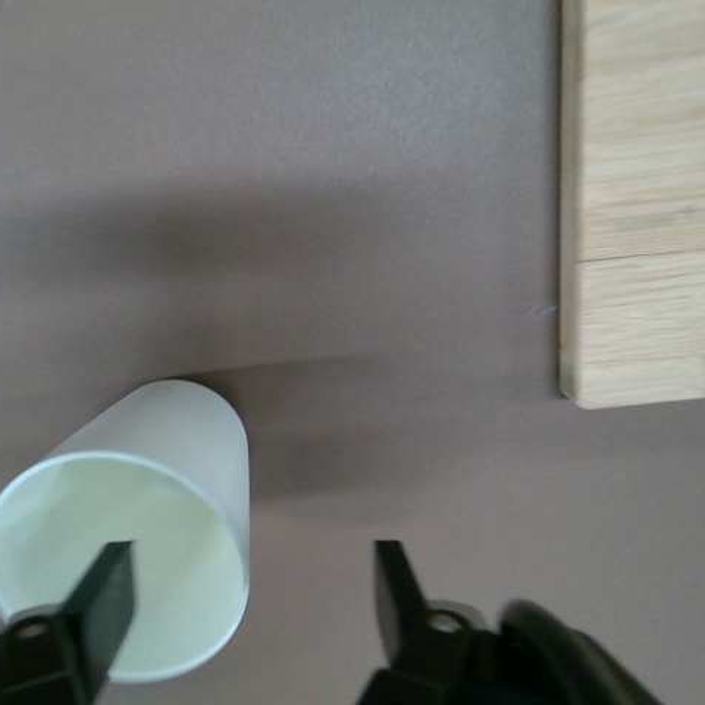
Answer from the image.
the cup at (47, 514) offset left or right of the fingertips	Left: 0.07 metres
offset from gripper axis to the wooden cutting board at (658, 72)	Right: 0.12 metres; up: 0.14 metres
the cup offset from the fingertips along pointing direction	0.02 metres
